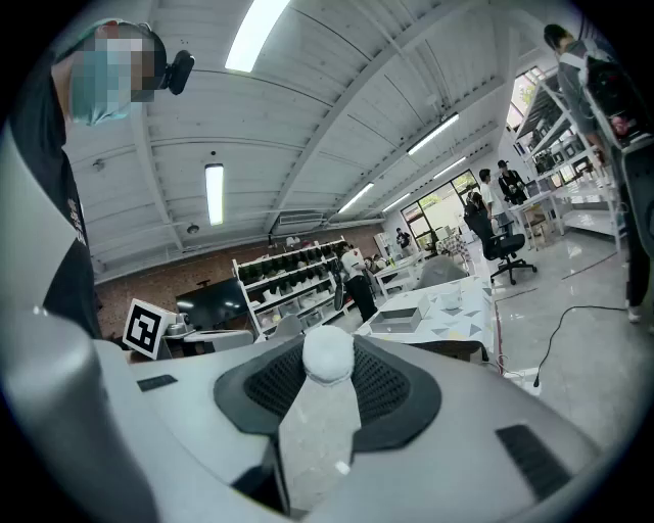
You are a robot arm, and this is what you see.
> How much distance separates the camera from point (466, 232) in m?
4.43
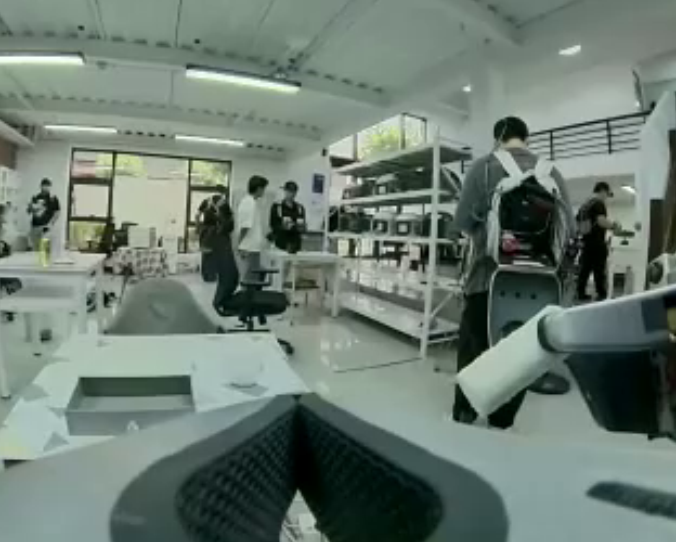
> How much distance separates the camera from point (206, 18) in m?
2.28
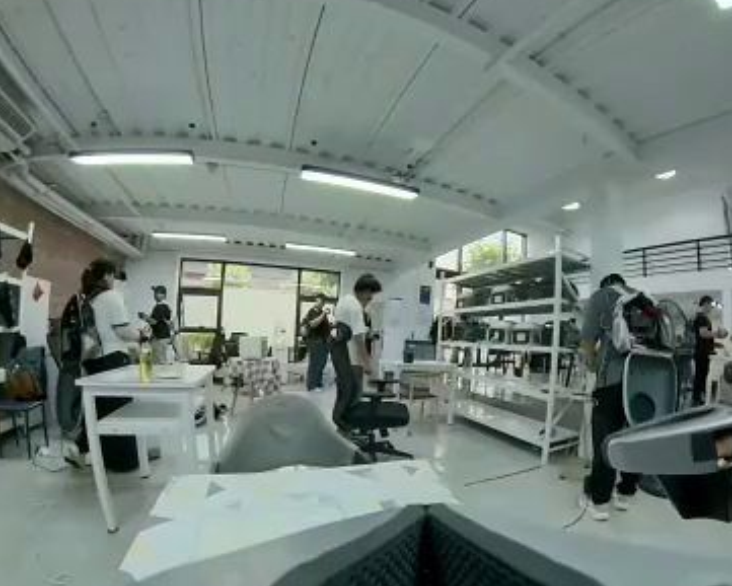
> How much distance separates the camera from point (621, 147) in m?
1.99
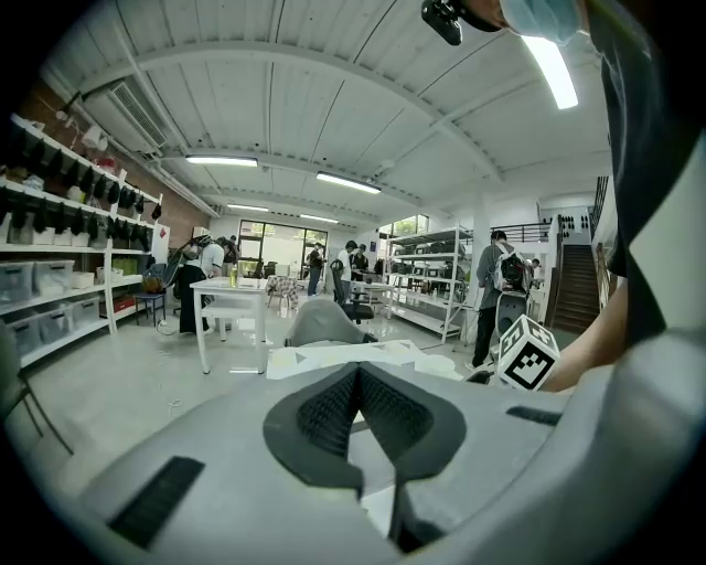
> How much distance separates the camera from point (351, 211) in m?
4.77
